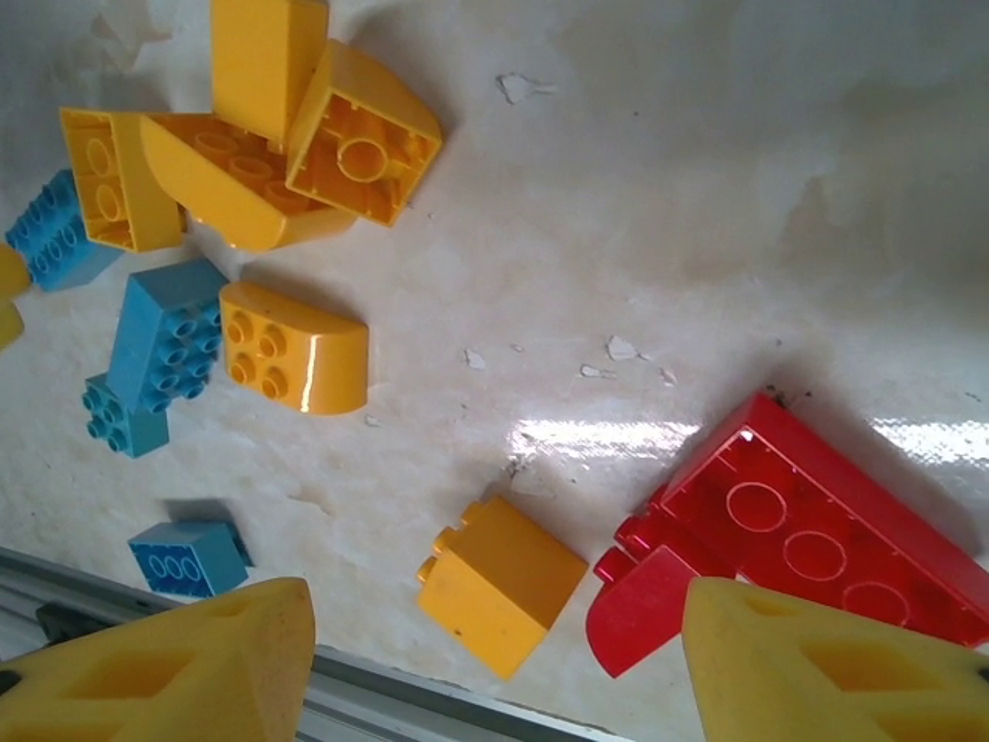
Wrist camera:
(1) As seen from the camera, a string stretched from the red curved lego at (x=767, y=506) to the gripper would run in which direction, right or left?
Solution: left
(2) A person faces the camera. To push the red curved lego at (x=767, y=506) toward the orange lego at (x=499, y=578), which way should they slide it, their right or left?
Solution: right
